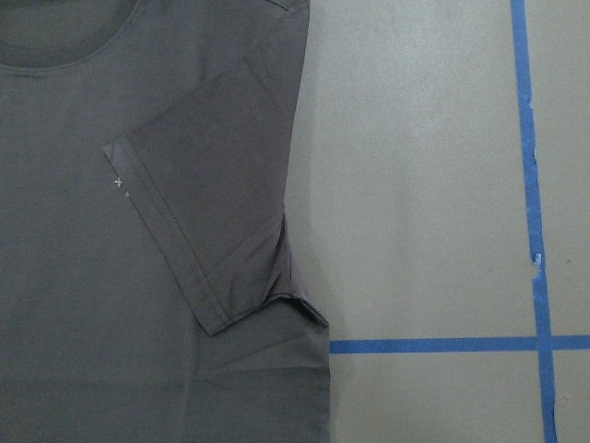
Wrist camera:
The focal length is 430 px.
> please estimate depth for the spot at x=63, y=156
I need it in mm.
Estimated at 348 millimeters.
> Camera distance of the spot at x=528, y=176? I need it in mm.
311 millimeters, roughly.
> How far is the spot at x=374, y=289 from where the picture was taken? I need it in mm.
Somewhere near 316 millimeters.
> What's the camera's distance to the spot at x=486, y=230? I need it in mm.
311 millimeters, roughly.
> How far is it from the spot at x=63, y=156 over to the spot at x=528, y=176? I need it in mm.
Roughly 363 millimeters in a straight line.
